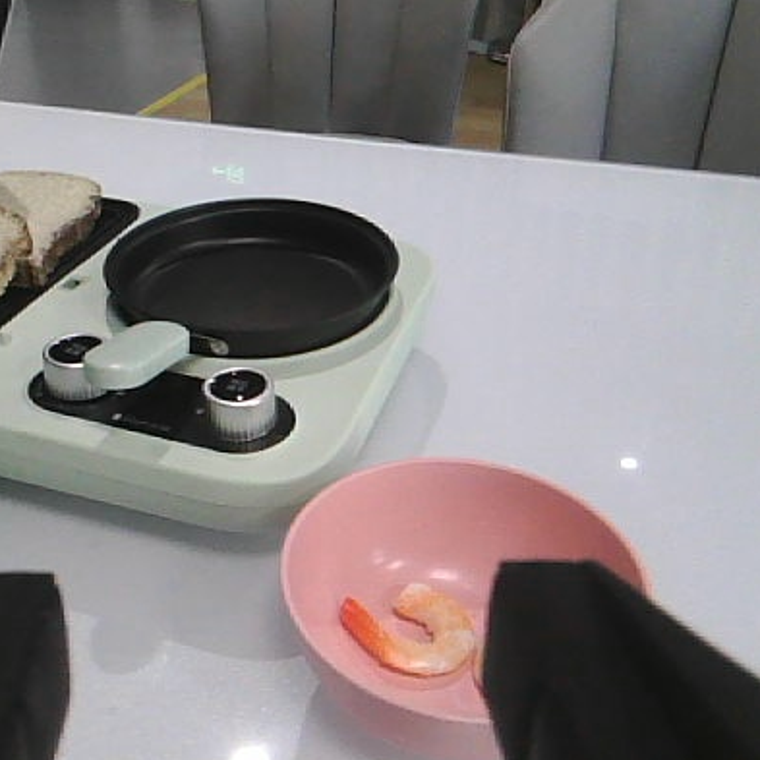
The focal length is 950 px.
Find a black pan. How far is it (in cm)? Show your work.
Location: (269, 277)
Opposite edges: (105, 278), (391, 278)
Apparent span = 391 - 105 = 286 px
Physical span ≈ 15.7 cm
Depth = focal length * physical span / apparent span = 950 * 15.7 / 286 = 52.2 cm
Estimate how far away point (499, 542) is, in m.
0.40
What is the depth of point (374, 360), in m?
0.47
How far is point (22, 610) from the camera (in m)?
0.10
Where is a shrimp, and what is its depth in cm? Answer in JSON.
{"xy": [424, 606], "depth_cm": 39.1}
